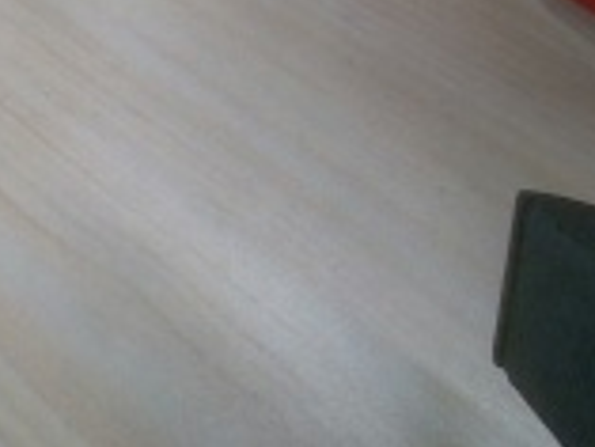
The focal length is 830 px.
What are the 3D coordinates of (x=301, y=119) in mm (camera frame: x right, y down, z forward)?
(0, -19, 154)

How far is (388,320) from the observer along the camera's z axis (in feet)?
0.449

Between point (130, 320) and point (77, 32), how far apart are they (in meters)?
0.064

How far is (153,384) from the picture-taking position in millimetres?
130

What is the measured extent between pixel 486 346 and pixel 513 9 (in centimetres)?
7.0

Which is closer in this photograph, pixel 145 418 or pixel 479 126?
pixel 145 418

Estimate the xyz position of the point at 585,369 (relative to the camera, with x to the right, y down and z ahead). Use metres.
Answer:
(0.027, 0.014, 0.086)

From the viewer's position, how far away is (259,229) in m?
0.143

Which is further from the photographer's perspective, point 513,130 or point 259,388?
point 513,130

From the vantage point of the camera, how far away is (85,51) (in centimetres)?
16.0

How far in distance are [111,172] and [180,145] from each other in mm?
14

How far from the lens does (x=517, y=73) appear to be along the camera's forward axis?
161mm

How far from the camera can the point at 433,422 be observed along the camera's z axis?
13.0 cm

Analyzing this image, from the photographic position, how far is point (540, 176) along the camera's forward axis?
0.494 feet

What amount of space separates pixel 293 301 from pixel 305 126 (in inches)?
1.36

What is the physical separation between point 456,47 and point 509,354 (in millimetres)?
81

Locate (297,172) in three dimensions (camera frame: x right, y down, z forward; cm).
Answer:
(-0.1, -0.9, 14.9)

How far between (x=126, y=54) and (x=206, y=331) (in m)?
0.060

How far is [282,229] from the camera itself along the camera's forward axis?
0.144 metres

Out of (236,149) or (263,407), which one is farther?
(236,149)

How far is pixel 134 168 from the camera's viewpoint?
148 mm
